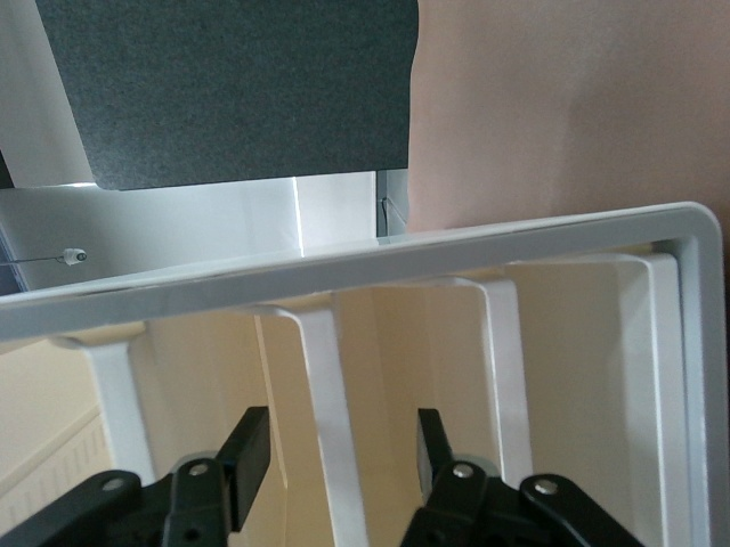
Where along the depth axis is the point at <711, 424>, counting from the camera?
6.7 inches
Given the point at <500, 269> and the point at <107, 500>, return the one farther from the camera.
the point at <500, 269>
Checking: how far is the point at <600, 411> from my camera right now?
8.7 inches
